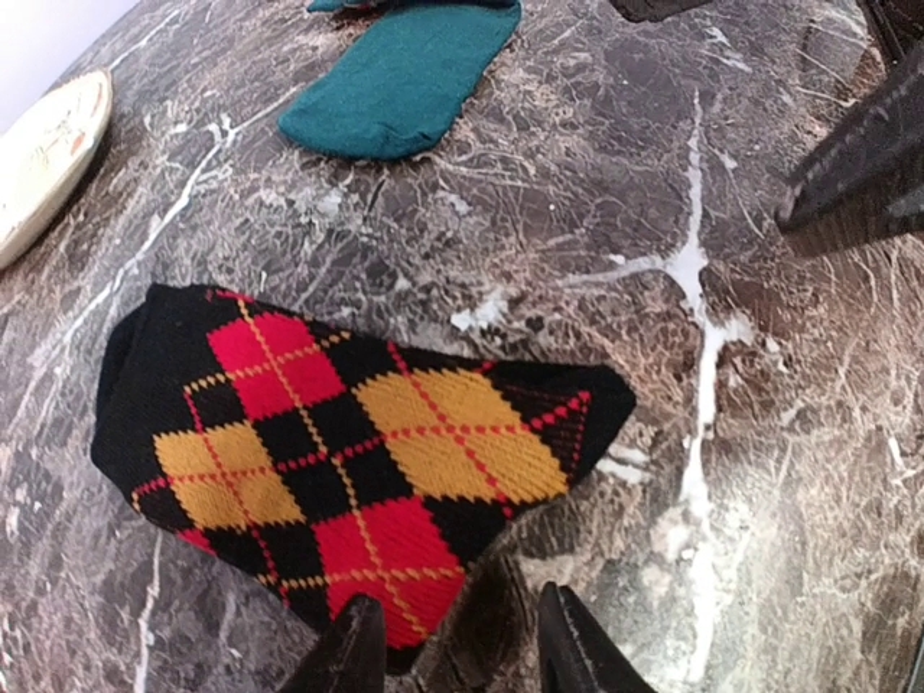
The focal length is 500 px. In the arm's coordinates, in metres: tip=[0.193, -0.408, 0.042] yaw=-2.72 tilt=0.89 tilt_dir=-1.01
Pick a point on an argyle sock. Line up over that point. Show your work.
Argyle sock: at (361, 462)
Spot straight below the gripper: (480, 599)
Gap right in the picture ≈ -0.026 m
Gap up in the picture ≈ 0.035 m
Picture right, in the arm's axes = (cos(yaw), sin(yaw)) = (cos(-2.72), sin(-2.72)) = (-0.912, -0.409)
Picture up, in the arm's axes = (-sin(yaw), cos(yaw)) = (0.409, -0.912)
Move = gap right · picture right + gap up · picture up = -0.026 · (-0.912, -0.409) + 0.035 · (0.409, -0.912) = (0.038, -0.021) m
Goal = tip + move = (0.193, -0.408) + (0.038, -0.021) = (0.231, -0.429) m
Distance to move = √(0.038² + (-0.021)²) = 0.043 m
Lined up already (within 0.02 m)? 0.043 ≥ 0.02, so no
